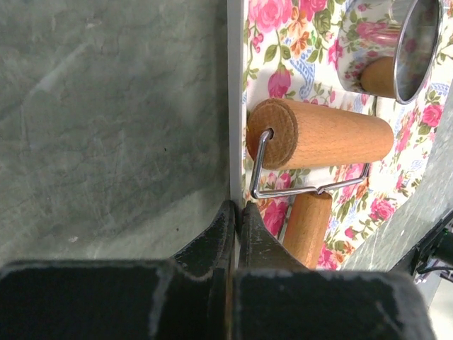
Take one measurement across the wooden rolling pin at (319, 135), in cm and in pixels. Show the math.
Real span ~ 2.7 cm
Edges: (319, 105), (319, 166)
Apparent span = 166 - 105 = 61 px
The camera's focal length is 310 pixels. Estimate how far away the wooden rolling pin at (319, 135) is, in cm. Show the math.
Distance = focal length * real span / apparent span = 310 * 2.7 / 61 = 13.7 cm
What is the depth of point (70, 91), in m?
0.106
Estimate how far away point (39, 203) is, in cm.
11.3
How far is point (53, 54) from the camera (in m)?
0.100
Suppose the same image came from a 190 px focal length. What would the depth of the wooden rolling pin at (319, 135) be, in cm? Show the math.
Distance = focal length * real span / apparent span = 190 * 2.7 / 61 = 8.4 cm
